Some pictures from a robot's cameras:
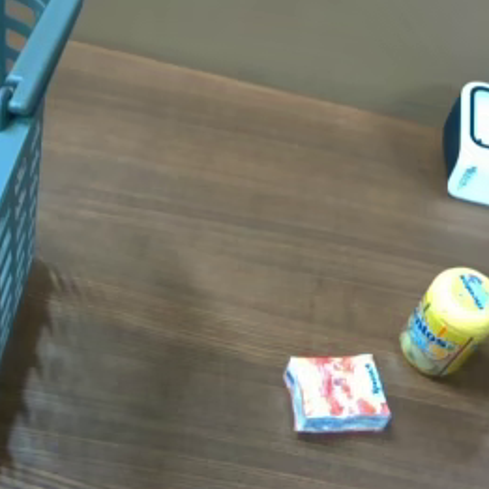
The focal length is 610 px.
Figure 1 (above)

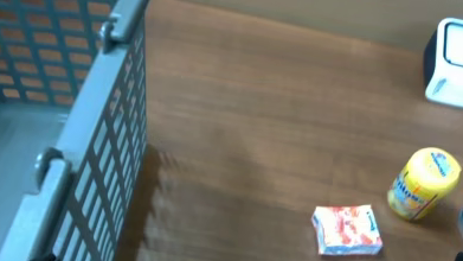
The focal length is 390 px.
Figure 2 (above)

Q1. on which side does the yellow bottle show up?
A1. right

